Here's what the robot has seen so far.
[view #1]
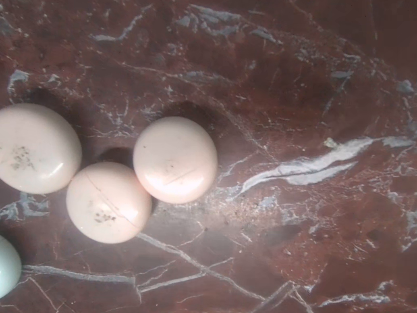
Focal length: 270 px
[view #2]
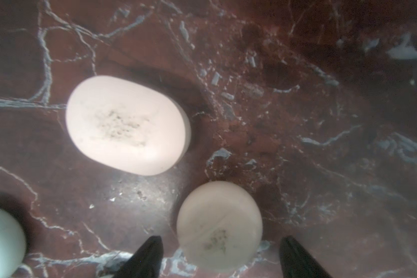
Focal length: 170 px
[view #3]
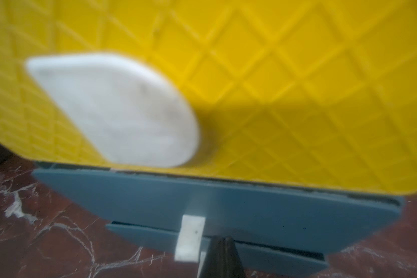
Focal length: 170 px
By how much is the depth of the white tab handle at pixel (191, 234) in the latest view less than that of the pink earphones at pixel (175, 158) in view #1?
6.3 centimetres.
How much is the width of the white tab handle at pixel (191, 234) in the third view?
Roughly 1.3 centimetres.
